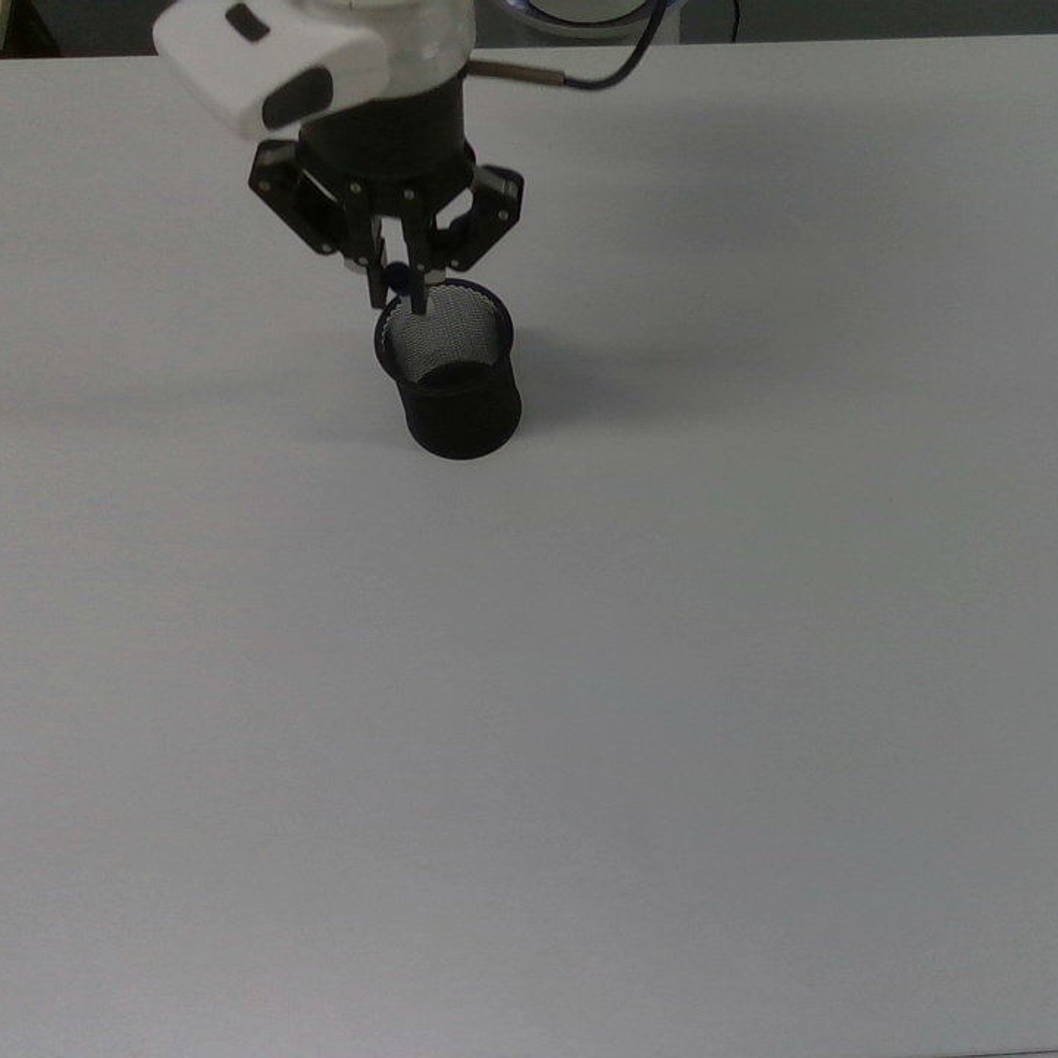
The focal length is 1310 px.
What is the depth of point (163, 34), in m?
0.52
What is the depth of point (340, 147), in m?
0.58
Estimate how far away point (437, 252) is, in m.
0.68
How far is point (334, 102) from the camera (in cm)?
53.5
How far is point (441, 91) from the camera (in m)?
0.57
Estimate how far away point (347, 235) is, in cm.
66.0
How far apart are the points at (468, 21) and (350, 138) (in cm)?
7.5
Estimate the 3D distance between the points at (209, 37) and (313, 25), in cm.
4.2
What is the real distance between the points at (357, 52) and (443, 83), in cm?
6.0
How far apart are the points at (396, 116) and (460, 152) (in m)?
0.06
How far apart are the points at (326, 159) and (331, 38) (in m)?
0.09
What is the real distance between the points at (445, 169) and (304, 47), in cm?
12.1
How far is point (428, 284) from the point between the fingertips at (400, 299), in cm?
2.9
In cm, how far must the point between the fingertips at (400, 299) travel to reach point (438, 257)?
5.2
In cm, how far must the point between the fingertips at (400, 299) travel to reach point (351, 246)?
5.8
